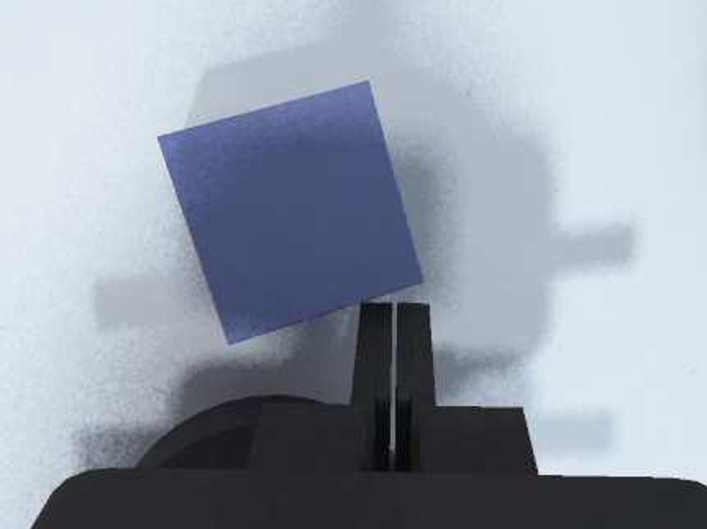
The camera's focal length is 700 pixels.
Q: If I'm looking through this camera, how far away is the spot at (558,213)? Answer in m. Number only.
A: 0.153
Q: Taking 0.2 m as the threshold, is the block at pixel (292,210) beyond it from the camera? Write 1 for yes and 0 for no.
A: 0
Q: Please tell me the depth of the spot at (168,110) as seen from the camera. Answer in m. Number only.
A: 0.139
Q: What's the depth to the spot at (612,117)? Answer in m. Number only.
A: 0.153
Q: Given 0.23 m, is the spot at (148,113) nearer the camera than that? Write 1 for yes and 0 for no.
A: 1
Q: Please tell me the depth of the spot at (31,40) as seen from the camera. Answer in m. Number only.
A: 0.134
